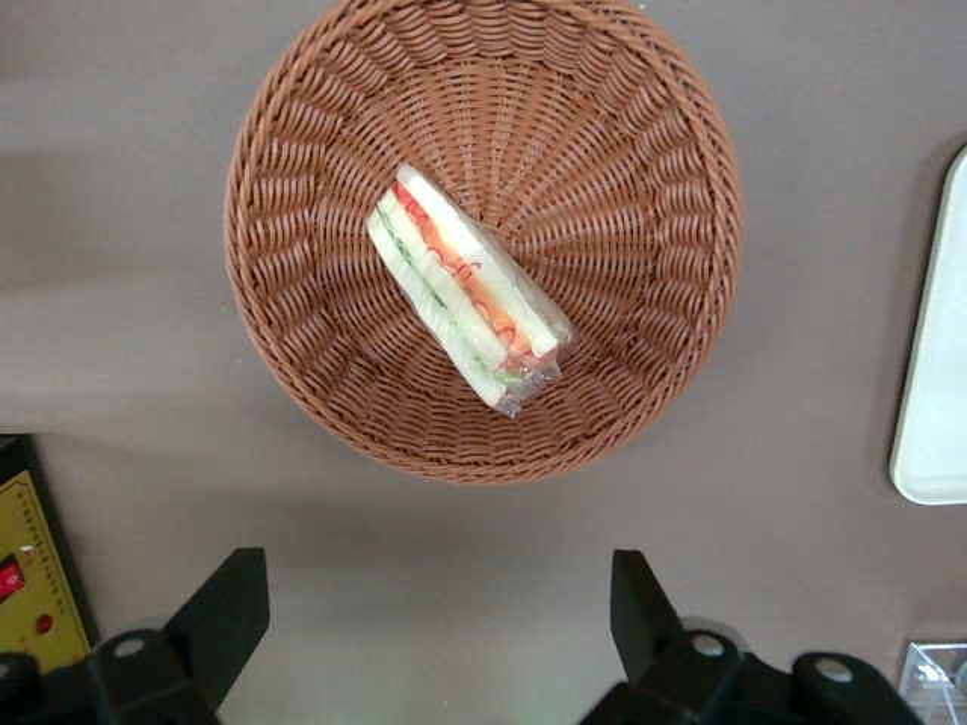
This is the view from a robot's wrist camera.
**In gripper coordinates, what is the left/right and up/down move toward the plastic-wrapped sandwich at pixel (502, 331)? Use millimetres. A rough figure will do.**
20 to the right and 50 up

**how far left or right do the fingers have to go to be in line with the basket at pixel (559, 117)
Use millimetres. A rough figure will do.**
56 to the right

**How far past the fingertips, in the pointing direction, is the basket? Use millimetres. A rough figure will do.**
209

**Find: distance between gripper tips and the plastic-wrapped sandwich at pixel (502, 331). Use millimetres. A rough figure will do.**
141

